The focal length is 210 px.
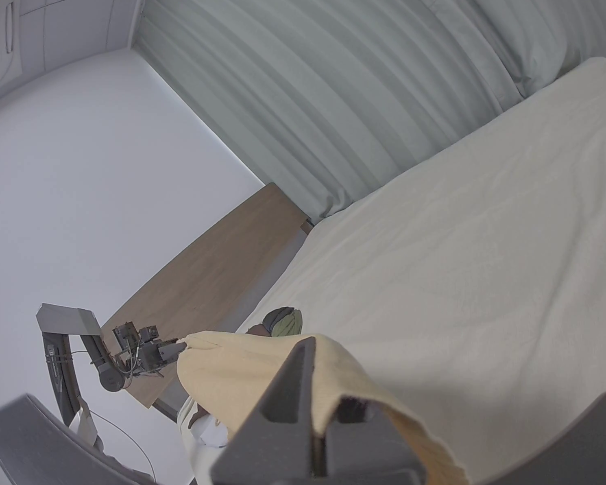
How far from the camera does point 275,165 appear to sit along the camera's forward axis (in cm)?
141.3

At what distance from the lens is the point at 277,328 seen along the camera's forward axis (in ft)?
2.075

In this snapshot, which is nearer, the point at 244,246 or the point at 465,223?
the point at 465,223

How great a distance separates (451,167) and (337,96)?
70.0 cm

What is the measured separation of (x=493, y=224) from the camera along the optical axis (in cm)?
32.8

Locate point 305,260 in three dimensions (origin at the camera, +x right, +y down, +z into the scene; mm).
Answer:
(11, 95, 1099)

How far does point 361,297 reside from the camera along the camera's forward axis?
1.695ft

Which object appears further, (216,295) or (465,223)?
(216,295)

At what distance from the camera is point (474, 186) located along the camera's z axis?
462 millimetres

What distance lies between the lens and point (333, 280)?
70.2 cm

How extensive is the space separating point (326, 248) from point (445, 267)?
654mm

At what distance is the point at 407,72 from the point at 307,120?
62.3cm

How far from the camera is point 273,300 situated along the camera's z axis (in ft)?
3.180

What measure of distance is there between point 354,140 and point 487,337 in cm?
111.1

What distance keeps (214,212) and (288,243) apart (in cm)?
52.5

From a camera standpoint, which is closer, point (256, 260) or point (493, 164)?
point (493, 164)

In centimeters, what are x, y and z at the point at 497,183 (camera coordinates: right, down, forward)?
(48.4, -14.3, 38.9)

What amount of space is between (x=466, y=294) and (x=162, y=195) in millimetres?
1466

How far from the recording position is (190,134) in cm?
137.4

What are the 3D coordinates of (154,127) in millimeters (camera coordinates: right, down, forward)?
(-1091, -812, 1220)

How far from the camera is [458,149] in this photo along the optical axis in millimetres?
701

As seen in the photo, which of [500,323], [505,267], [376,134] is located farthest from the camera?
[376,134]

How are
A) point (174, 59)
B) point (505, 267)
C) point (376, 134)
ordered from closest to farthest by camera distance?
1. point (505, 267)
2. point (376, 134)
3. point (174, 59)
